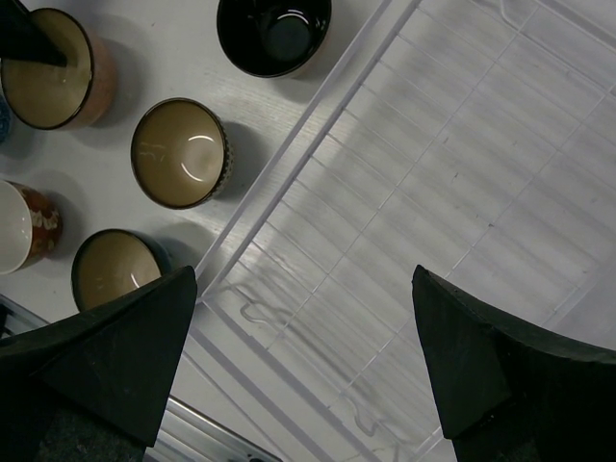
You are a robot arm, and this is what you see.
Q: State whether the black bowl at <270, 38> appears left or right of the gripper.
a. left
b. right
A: a
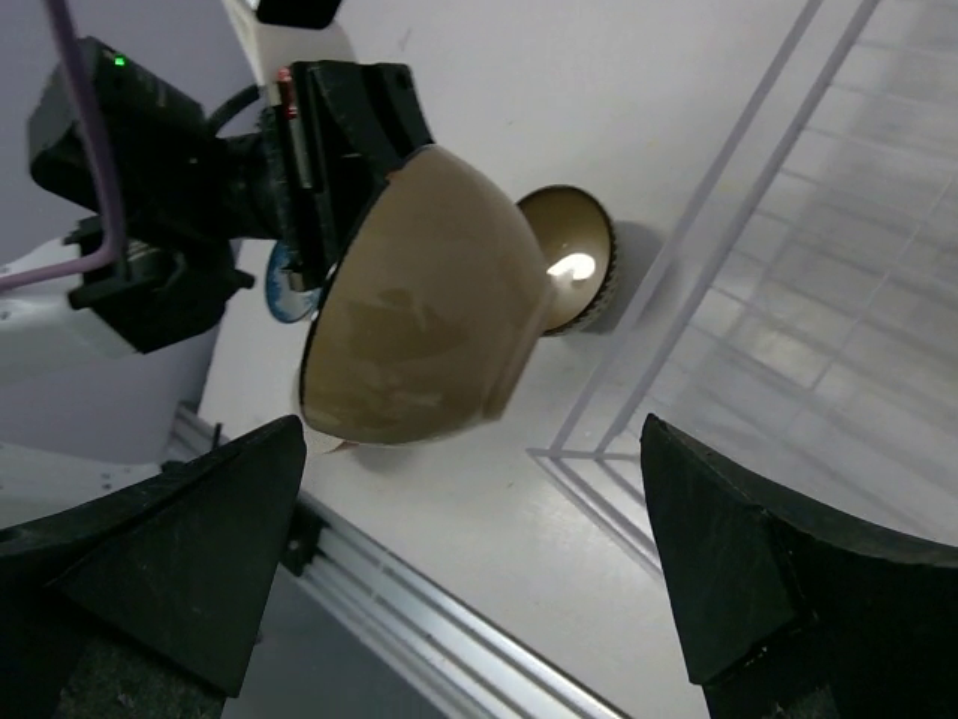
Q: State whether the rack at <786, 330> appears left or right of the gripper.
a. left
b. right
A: b
